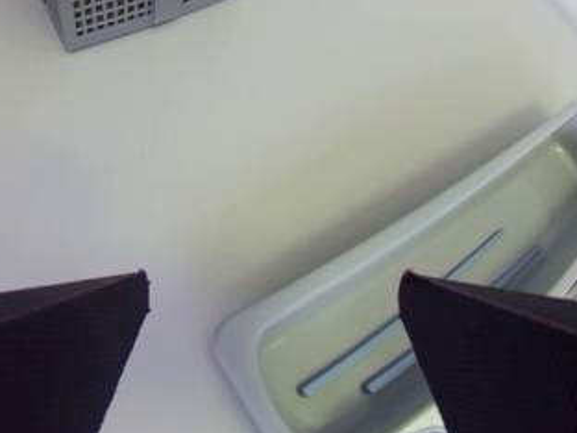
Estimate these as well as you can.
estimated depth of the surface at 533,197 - 295 mm
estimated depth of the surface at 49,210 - 199 mm
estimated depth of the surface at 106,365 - 86 mm
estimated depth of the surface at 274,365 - 199 mm
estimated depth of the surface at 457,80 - 324 mm
